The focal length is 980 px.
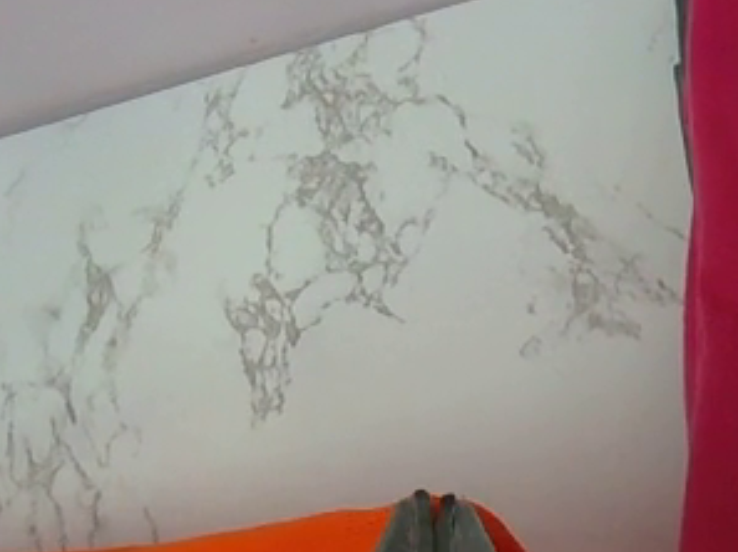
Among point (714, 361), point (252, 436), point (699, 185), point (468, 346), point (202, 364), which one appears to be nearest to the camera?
point (714, 361)

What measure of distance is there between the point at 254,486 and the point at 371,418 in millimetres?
42

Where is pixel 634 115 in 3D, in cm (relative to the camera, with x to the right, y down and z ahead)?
(7.5, -4.5, 27.6)

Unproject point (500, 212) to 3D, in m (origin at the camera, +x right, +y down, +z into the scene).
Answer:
(0.039, -0.018, 0.285)

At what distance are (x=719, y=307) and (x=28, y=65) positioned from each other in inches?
11.37

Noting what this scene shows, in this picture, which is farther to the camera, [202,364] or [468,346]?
[202,364]

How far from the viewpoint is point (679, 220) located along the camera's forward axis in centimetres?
25.5

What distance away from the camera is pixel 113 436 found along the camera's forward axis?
0.33 metres

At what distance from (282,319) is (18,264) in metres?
0.13

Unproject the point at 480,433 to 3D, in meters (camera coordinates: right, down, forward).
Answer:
(0.030, 0.043, 0.258)

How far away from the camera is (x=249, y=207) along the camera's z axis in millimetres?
338

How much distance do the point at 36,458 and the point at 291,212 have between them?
123mm

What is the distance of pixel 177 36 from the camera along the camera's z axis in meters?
0.36

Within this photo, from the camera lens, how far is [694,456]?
0.19 m

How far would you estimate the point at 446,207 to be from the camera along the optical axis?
296mm

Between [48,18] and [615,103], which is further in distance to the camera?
[48,18]

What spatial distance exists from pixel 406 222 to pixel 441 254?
18mm

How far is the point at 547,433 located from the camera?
0.815ft

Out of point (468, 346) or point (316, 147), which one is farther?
point (316, 147)

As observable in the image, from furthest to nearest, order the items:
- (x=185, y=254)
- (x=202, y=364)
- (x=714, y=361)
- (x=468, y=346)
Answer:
(x=185, y=254), (x=202, y=364), (x=468, y=346), (x=714, y=361)

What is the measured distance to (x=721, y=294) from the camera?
20.4 centimetres

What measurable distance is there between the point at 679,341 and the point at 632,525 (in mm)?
48

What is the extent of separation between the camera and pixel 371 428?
0.28 meters
